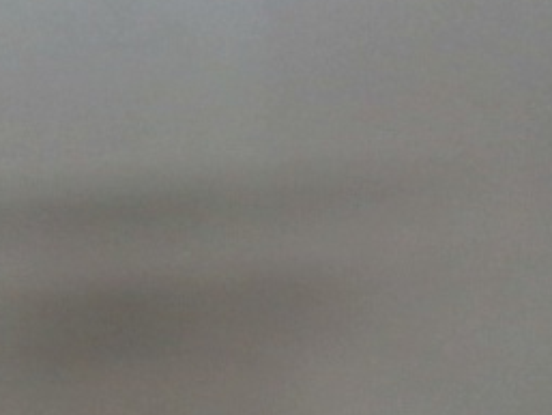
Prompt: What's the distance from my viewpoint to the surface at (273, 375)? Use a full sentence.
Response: Looking through the camera, the surface at (273, 375) is about 63.3 centimeters away.

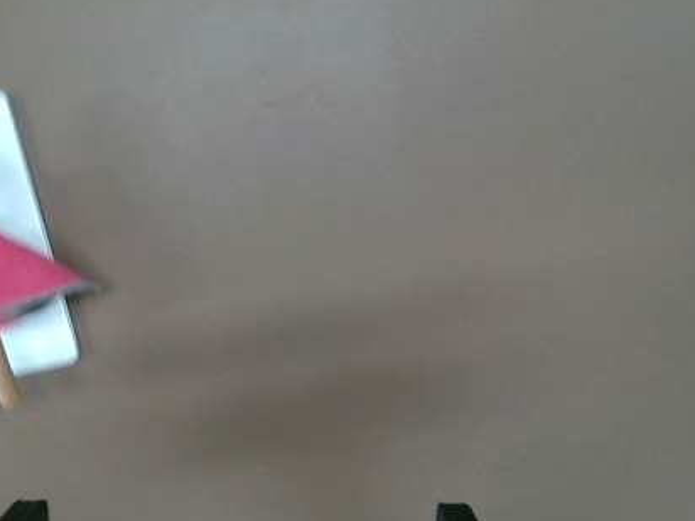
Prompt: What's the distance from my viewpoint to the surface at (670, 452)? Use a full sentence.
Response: Looking through the camera, the surface at (670, 452) is about 63.3 centimeters away.

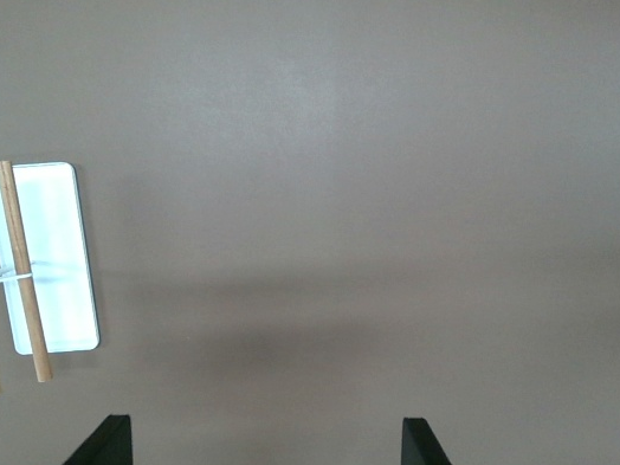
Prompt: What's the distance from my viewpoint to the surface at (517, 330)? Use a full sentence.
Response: Looking through the camera, the surface at (517, 330) is about 62.2 centimeters away.

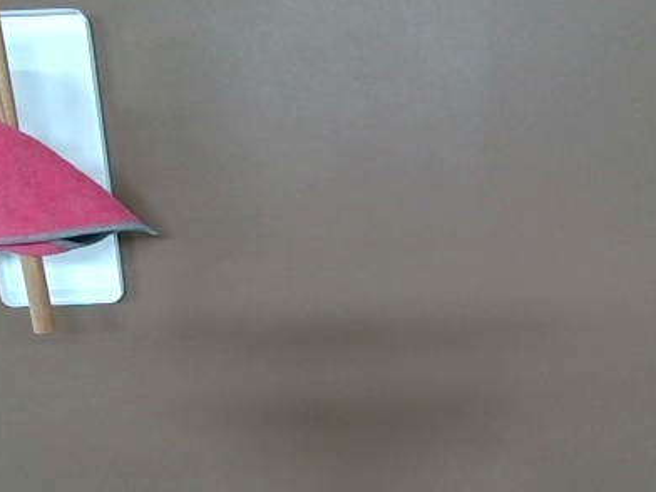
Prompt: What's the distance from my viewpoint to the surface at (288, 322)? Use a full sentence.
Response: Looking through the camera, the surface at (288, 322) is about 57.5 centimeters away.

